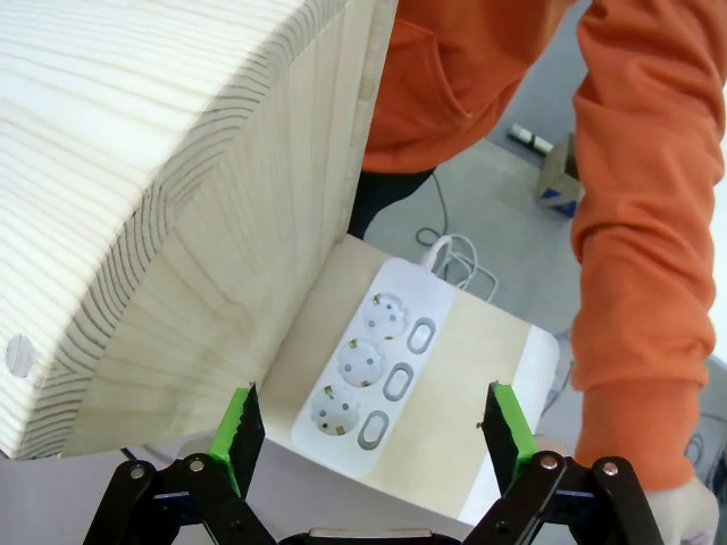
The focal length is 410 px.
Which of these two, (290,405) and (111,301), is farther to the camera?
(290,405)

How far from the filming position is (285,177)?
153mm

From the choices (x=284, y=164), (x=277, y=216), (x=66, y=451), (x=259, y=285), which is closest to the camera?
(x=66, y=451)

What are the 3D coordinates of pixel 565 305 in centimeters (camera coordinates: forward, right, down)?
(142.3, 75.3, 9.1)

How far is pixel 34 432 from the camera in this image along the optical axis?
2.26 inches

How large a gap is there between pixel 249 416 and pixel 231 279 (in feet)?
0.167

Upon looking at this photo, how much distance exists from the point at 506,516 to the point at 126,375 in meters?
0.096

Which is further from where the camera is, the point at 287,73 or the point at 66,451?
the point at 287,73

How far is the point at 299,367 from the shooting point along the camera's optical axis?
1.125 ft

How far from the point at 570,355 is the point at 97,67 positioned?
156.5 cm

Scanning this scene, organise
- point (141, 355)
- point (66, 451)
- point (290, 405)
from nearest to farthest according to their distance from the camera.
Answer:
point (66, 451)
point (141, 355)
point (290, 405)

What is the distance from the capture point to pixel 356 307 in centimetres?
36.5

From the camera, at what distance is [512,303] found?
4.562 feet

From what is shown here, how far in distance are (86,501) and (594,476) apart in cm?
46.0

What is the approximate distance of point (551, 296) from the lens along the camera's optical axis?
1.423 m

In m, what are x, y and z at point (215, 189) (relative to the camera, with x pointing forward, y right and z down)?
(0.100, -0.039, -0.024)

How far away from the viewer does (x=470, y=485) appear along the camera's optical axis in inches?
12.99

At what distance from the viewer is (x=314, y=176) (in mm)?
193

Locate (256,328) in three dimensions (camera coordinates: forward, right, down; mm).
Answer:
(224, -60, 26)

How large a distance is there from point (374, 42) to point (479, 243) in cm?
134.1

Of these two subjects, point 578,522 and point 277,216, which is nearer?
point 578,522

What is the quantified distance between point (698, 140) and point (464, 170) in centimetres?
140.4

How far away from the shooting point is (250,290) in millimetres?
178
